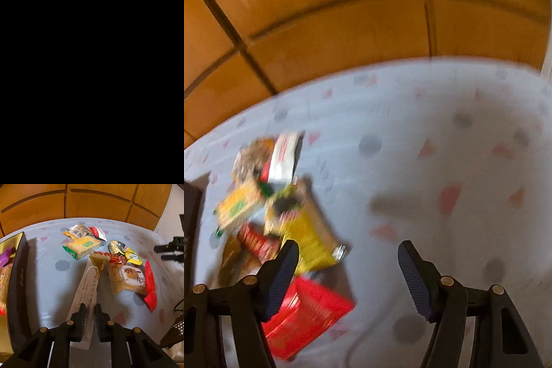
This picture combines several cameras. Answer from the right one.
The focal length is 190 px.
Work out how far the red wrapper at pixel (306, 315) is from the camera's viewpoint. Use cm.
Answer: 13.3
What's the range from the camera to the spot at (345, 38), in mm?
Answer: 290
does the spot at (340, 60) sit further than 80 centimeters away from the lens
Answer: No.
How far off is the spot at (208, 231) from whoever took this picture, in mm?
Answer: 225
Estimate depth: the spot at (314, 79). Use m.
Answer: 0.369
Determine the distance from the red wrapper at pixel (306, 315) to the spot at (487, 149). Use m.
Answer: 0.277
